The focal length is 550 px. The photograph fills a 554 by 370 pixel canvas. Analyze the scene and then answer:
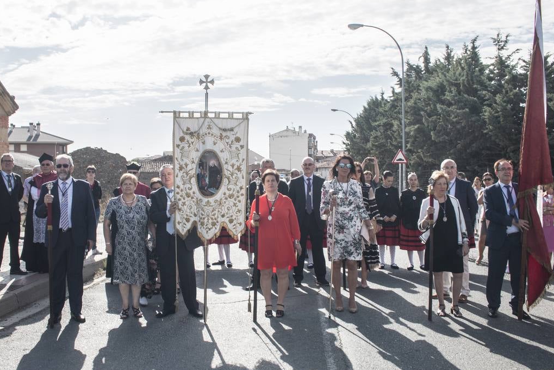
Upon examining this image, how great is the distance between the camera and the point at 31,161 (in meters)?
48.0

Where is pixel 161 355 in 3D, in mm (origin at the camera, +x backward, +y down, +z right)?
(-5592, 1749, -1184)

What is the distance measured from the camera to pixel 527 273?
7.39 m

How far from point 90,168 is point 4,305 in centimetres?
441

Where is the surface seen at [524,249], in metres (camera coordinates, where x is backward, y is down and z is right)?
(-7.16, 0.82, 3.15)

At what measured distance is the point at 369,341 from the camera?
611 cm

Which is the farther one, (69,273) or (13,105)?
(13,105)

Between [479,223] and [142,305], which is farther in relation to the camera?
[479,223]

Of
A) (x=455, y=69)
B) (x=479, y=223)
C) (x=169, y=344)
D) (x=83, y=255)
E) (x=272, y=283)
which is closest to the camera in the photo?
(x=169, y=344)

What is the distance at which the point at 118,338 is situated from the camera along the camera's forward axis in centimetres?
620

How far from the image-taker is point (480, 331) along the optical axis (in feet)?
21.6

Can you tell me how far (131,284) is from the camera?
708 cm

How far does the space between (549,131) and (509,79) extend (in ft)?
13.0

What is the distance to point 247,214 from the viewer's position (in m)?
10.6

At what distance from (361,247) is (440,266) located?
41.9 inches

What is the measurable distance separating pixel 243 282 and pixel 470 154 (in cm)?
2193

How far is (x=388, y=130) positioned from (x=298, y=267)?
3370cm

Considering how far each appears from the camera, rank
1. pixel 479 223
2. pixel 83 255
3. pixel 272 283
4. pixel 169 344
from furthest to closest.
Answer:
pixel 479 223, pixel 272 283, pixel 83 255, pixel 169 344

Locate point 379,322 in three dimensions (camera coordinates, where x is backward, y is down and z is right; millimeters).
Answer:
(-6942, 1715, 1280)

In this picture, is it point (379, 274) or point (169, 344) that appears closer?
point (169, 344)

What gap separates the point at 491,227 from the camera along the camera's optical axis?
7.42 m

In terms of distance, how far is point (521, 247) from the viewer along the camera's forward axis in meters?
7.30

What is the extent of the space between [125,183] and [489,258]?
4.88m
